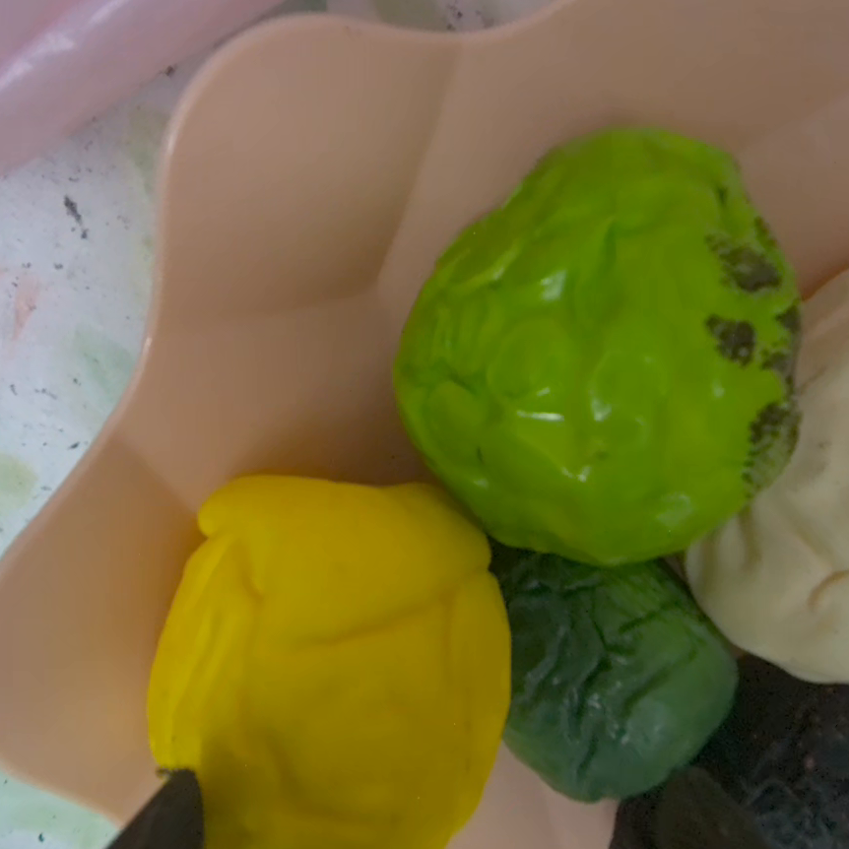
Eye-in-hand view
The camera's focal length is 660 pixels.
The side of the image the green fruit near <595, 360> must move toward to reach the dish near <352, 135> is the left.
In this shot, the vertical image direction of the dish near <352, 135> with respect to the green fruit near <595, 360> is up.
